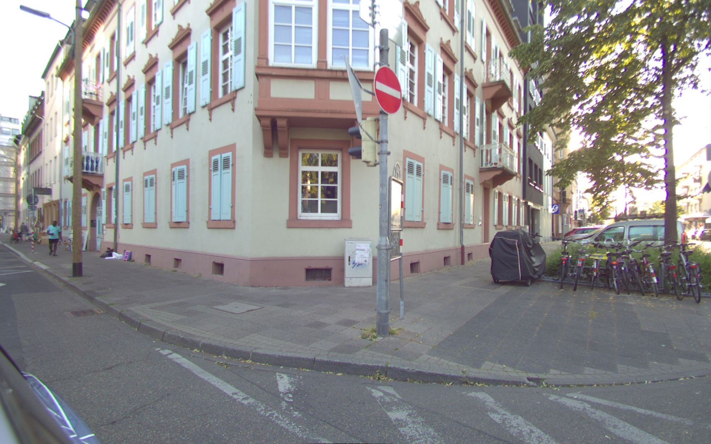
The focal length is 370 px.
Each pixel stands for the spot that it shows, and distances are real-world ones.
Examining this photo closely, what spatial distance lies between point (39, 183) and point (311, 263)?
124 ft

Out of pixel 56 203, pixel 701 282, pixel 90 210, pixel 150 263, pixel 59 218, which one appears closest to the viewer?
pixel 701 282

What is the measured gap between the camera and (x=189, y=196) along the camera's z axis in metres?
10.6

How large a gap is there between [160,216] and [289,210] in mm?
6317

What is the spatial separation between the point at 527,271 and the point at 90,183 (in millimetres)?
18847

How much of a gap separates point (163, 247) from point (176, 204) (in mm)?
1910

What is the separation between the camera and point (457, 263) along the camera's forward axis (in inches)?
495

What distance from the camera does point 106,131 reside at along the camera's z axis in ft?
56.8

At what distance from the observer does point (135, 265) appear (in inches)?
516

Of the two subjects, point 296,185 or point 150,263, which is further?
point 150,263

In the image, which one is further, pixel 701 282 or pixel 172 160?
pixel 172 160

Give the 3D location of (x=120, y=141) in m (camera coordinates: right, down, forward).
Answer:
(-9.64, -3.23, 15.56)

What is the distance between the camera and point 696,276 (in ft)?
23.3

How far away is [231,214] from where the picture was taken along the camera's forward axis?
8868 millimetres

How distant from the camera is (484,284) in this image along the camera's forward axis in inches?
340

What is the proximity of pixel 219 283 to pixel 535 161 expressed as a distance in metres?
25.1

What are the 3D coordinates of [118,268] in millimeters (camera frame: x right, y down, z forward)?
(-7814, 1560, 12452)

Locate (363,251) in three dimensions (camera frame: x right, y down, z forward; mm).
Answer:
(286, 644, 7962)

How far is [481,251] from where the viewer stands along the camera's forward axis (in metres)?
15.2

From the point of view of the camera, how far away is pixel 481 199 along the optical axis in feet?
50.5

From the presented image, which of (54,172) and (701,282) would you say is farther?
(54,172)

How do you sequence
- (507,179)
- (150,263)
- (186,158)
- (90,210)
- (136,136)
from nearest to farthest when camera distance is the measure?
1. (186,158)
2. (150,263)
3. (136,136)
4. (507,179)
5. (90,210)

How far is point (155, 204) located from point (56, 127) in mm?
23174
